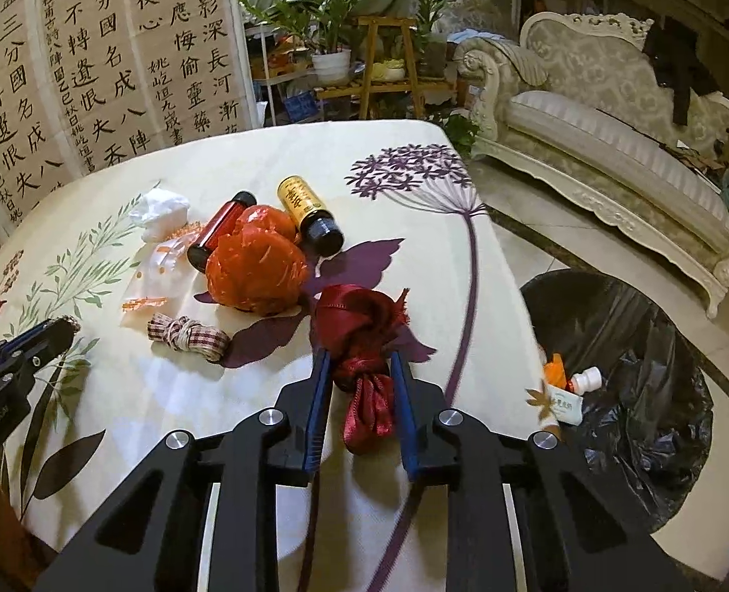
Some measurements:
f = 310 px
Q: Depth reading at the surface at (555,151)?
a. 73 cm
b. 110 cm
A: b.
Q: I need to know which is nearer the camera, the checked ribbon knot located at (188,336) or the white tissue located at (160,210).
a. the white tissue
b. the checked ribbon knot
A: b.
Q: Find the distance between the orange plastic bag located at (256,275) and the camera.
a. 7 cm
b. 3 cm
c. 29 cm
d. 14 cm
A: d.
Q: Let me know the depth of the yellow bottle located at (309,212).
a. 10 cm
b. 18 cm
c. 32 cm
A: b.
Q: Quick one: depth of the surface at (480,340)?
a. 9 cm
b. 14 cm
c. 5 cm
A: b.
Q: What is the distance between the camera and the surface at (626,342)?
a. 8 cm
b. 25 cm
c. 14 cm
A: b.
